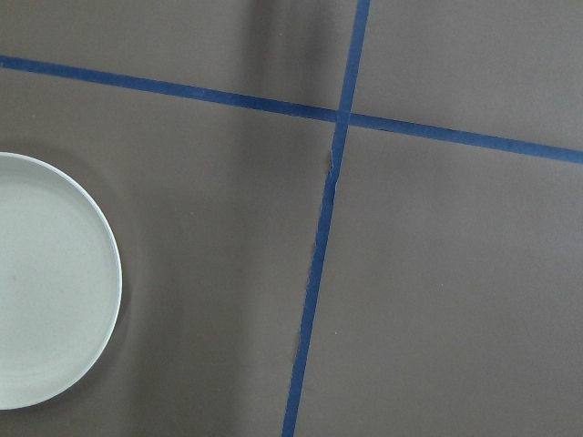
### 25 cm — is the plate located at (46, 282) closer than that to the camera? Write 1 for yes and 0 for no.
0

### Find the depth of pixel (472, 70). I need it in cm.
Approximately 34.2 cm.

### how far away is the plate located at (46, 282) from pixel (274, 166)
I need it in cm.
Approximately 21.5 cm.

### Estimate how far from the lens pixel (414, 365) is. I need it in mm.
Approximately 348 mm.

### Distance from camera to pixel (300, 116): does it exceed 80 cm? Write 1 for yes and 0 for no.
0

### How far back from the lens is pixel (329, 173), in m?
Approximately 0.346 m.

